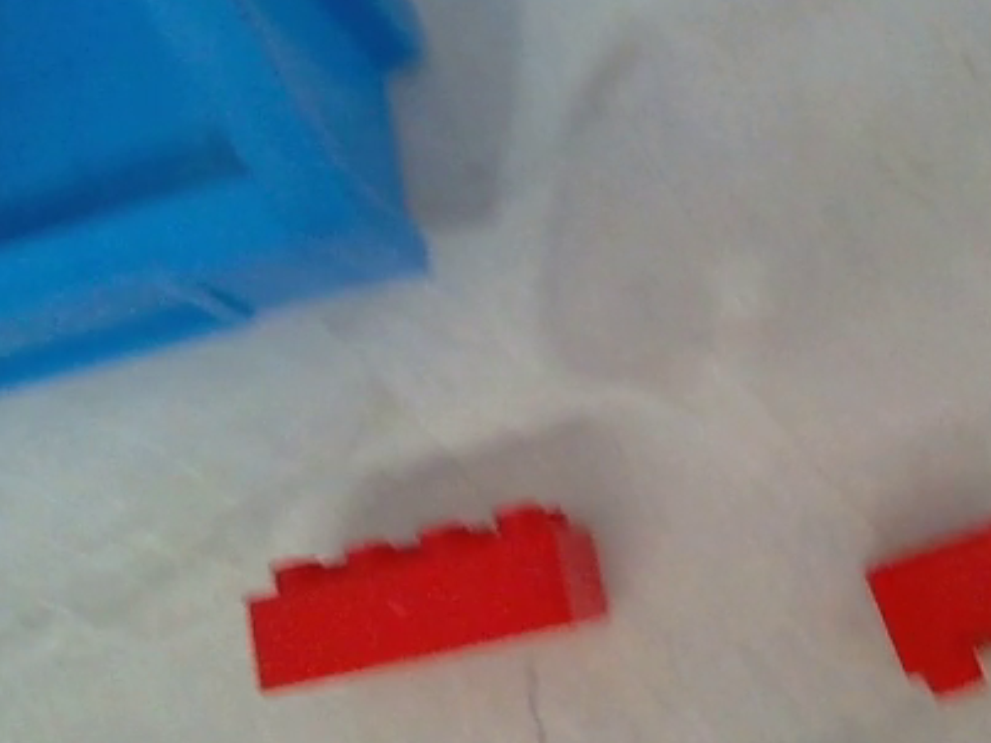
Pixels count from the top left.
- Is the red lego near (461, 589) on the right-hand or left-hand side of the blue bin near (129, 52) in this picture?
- right
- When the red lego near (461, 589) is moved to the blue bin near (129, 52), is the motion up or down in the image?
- up
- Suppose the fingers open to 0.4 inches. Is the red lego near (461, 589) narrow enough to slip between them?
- no
